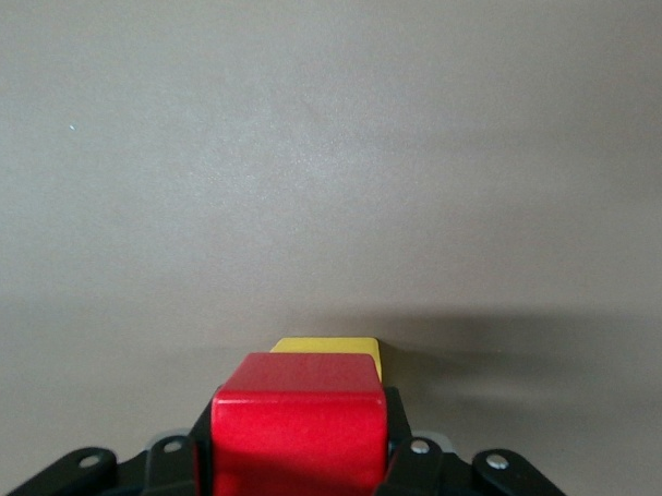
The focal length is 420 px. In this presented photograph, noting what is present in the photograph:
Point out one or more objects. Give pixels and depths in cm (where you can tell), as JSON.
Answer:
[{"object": "red block", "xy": [297, 426], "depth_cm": 11.8}, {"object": "yellow block", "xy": [327, 347]}]

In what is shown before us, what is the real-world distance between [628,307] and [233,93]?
0.224 m

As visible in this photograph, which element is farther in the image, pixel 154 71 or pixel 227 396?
pixel 154 71

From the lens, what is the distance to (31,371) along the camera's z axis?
0.762 feet

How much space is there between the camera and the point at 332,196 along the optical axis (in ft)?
0.703

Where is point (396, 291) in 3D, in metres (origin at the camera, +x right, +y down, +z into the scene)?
(0.033, 0.022, 0.213)

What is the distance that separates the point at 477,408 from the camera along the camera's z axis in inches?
8.34

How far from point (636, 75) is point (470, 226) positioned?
10.6 centimetres

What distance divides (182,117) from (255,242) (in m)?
0.076

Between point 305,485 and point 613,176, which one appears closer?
point 305,485

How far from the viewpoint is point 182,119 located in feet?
0.720

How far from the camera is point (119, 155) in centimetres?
22.4

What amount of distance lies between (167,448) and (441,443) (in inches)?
2.95

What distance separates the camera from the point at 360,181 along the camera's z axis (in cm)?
21.3

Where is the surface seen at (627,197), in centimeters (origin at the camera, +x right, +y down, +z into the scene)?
(14.4, -2.4, 20.2)

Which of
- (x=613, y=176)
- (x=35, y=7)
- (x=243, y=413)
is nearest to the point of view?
(x=243, y=413)

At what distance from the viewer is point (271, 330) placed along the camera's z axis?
0.219 metres

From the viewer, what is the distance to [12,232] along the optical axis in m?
0.230
